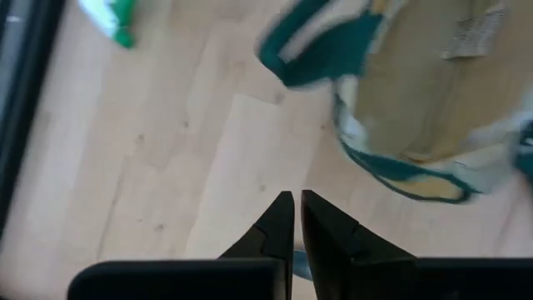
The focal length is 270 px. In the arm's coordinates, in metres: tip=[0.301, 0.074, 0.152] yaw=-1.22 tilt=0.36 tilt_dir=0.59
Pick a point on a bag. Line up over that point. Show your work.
Bag: pixel (425, 62)
Going straight down, the gripper lands at: (293, 172)
Offset right in the picture ≈ 0.122 m
Offset up in the picture ≈ 0.102 m
Picture right, in the arm's axes = (cos(yaw), sin(yaw)) = (cos(-1.22), sin(-1.22)) = (0.344, -0.939)
Picture up, in the arm's axes = (-sin(yaw), cos(yaw)) = (0.939, 0.344)
Move = offset right × picture right + offset up × picture up = 0.122 × (0.344, -0.939) + 0.102 × (0.939, 0.344) = (0.138, -0.079) m
New position = tip + move = (0.301, 0.074) + (0.138, -0.079) = (0.439, -0.005) m
Length of the move = √(0.138² + (-0.079)²) = 0.159 m
Lined up before moving (within 0.02 m)? 0.159 ≥ 0.02, so no
